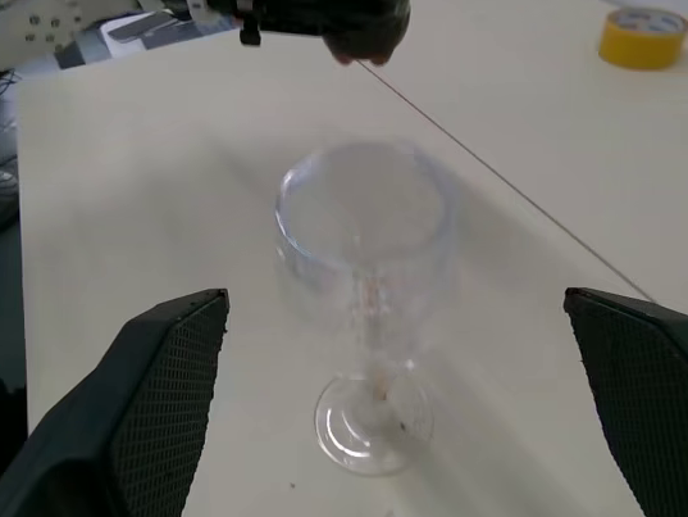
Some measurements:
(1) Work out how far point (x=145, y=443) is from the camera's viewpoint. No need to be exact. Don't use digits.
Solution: six centimetres
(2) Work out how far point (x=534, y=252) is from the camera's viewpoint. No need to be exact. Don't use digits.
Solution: thirty-nine centimetres
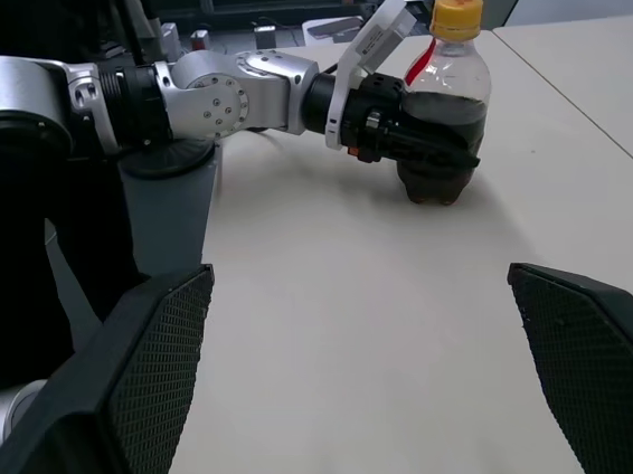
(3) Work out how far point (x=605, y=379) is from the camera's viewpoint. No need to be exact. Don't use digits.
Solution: seven centimetres
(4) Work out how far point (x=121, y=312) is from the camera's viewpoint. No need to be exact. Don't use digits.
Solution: seven centimetres
